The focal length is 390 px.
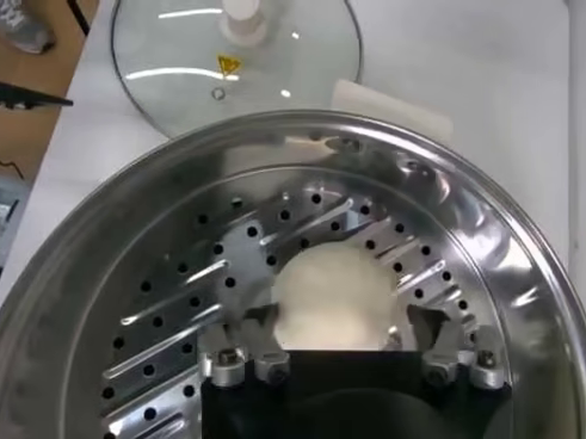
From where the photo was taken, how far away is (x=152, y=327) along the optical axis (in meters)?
0.245

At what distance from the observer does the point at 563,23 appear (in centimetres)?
52.2

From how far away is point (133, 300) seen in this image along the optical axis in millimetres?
249

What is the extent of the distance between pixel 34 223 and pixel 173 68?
0.710ft

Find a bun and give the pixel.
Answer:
(333, 292)

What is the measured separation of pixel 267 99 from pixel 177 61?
0.362 feet

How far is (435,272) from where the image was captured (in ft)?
0.891

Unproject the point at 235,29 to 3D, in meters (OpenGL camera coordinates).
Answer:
(-0.061, 0.206, -0.429)

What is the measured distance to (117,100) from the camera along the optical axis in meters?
0.440

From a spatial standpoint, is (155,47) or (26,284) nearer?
(26,284)

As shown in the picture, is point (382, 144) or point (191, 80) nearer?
point (382, 144)

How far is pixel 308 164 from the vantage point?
26.2cm

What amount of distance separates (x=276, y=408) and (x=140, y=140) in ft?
1.205

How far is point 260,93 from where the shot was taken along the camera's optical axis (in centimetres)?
45.3

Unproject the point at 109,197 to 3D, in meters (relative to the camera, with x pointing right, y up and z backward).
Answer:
(-0.087, 0.010, -0.194)

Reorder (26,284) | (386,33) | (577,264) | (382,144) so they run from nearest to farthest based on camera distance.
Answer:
(26,284) < (382,144) < (577,264) < (386,33)

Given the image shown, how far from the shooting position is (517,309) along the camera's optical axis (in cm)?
23.9

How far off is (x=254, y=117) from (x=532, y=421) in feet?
0.798
